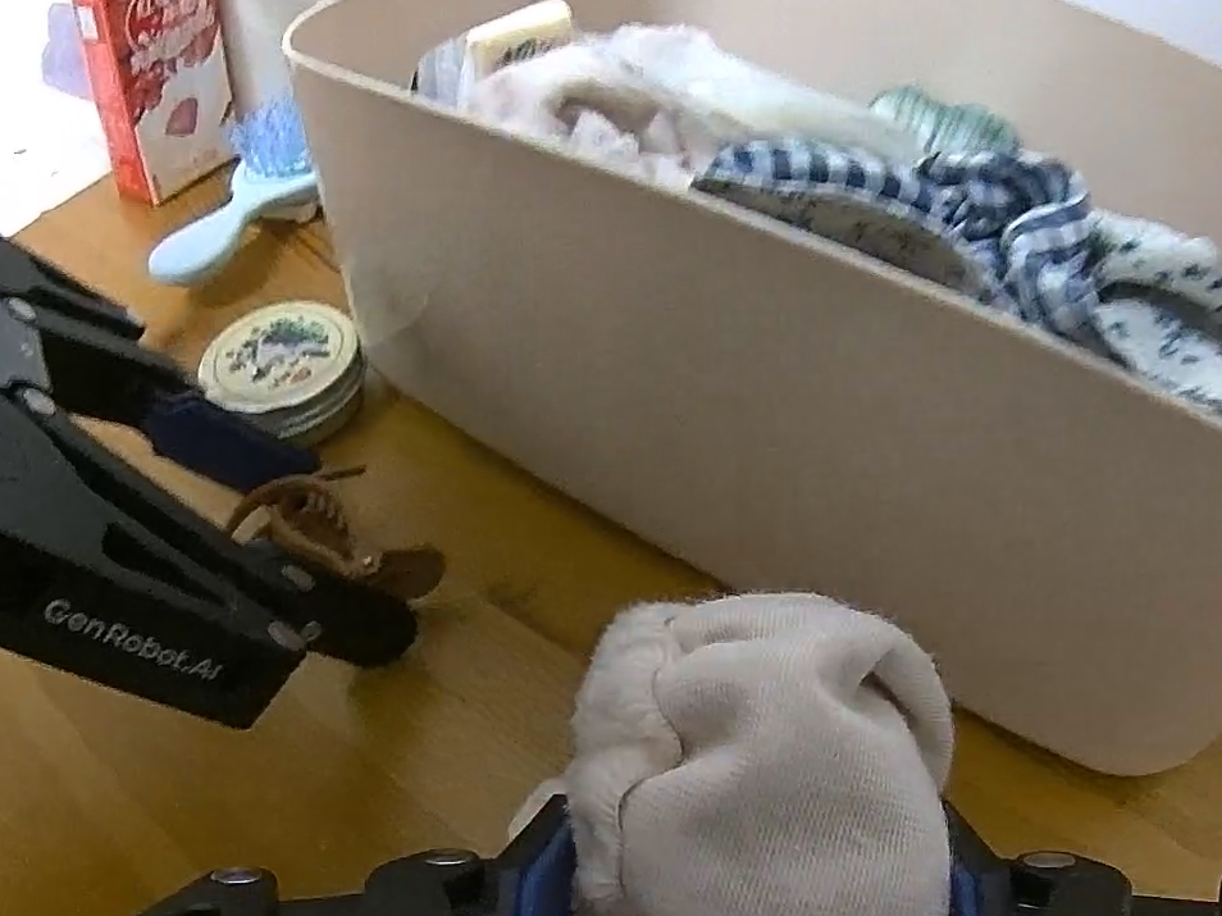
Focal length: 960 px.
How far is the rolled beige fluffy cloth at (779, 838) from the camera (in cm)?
11.5
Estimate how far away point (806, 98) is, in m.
0.229
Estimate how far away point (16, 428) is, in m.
0.123
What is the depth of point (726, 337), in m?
0.168
